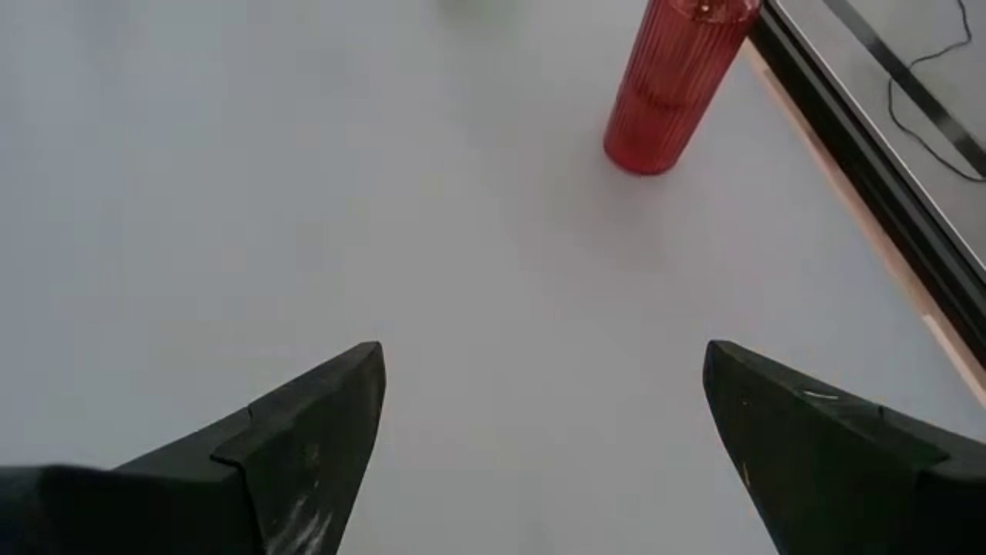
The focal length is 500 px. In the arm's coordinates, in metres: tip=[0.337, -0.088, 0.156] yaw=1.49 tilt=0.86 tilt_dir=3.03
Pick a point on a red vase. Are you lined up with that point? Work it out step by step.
Red vase: pixel (694, 30)
Spot straight below the gripper: (511, 467)
Gap right in the image ≈ 0.082 m
Gap up in the image ≈ 0.177 m
Image right, in the arm's axes = (cos(yaw), sin(yaw)) = (cos(1.49), sin(1.49)) = (0.081, 0.997)
Image up, in the arm's axes = (-sin(yaw), cos(yaw)) = (-0.997, 0.081)
Move = gap right × image right + gap up × image up = 0.082 × (0.081, 0.997) + 0.177 × (-0.997, 0.081) = (-0.170, 0.096) m
New position = tip + move = (0.337, -0.088) + (-0.170, 0.096) = (0.167, 0.008) m
Distance to move = √((-0.170)² + 0.096²) = 0.195 m
Lined up (within 0.02 m)? 0.195 ≥ 0.02, so no
